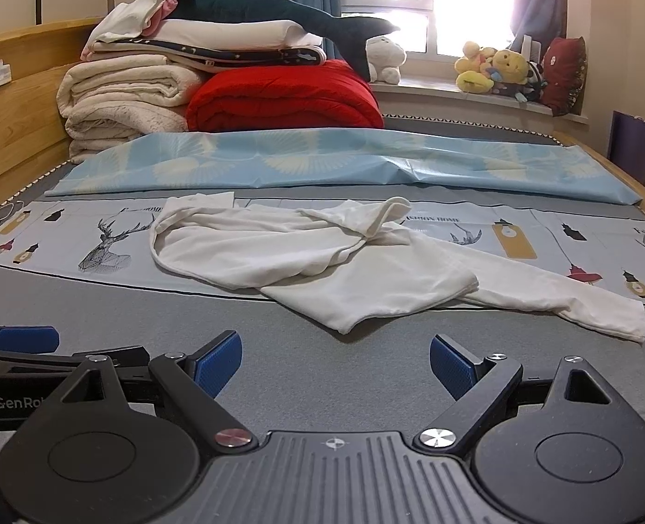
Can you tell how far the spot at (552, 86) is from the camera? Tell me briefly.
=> The range from the camera to the spot at (552, 86) is 111.6cm.
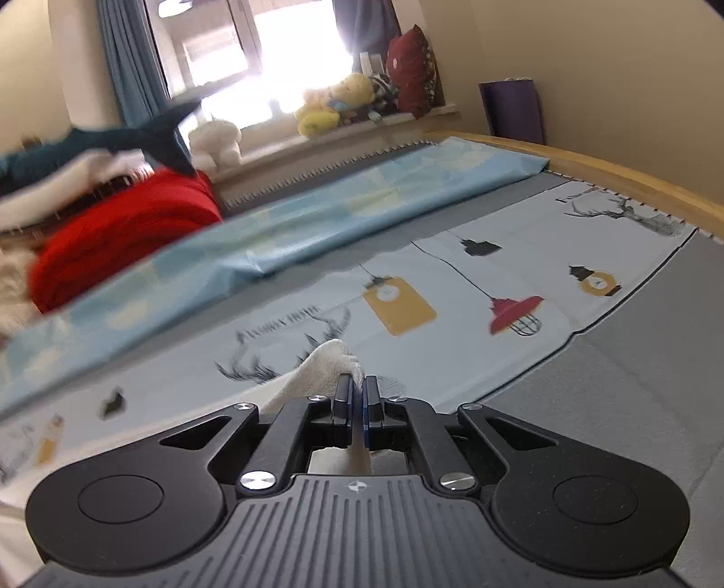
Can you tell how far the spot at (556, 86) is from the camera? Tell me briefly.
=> The range from the camera to the spot at (556, 86) is 84.0cm.
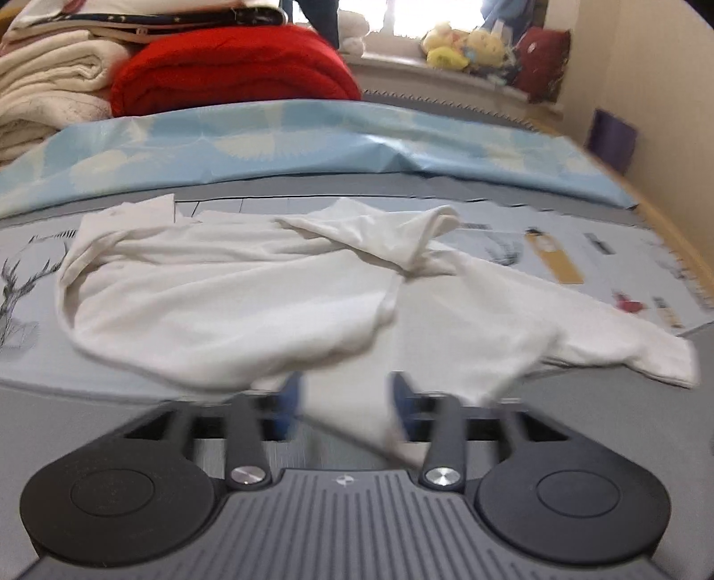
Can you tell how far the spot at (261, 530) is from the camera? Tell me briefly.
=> The range from the camera to the spot at (261, 530) is 4.5cm.
